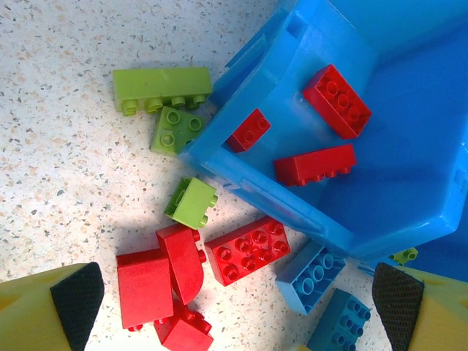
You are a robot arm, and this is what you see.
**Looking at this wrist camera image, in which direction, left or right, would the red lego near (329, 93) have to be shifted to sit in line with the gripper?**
Left

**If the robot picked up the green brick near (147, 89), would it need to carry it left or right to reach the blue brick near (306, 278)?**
Right

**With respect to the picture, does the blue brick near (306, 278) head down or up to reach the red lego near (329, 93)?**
Up

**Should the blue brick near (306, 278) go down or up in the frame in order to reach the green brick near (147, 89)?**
Up

